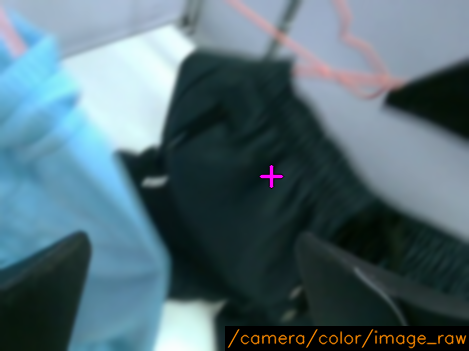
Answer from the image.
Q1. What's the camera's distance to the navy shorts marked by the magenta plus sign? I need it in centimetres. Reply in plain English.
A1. The camera sees the navy shorts marked by the magenta plus sign at a depth of 29.4 cm.

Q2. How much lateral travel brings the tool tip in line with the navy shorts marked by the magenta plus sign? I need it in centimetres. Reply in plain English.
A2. The arm's lateral step to align the jaws with the navy shorts marked by the magenta plus sign is 6.0 cm to the right.

